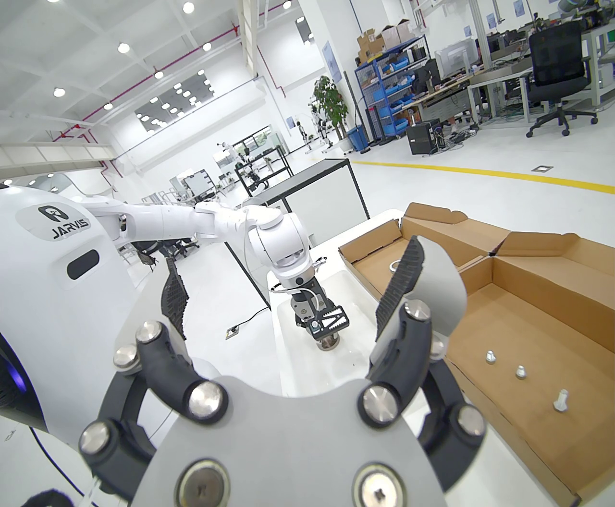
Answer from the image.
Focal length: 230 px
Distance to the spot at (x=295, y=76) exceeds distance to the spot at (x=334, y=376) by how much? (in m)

5.59 metres.

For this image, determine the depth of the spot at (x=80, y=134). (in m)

5.77 metres.

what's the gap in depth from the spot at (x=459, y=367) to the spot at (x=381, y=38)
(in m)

3.68 metres.

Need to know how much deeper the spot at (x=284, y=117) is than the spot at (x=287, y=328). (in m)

5.69 metres.

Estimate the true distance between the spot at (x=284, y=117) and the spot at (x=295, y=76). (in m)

1.08 metres.

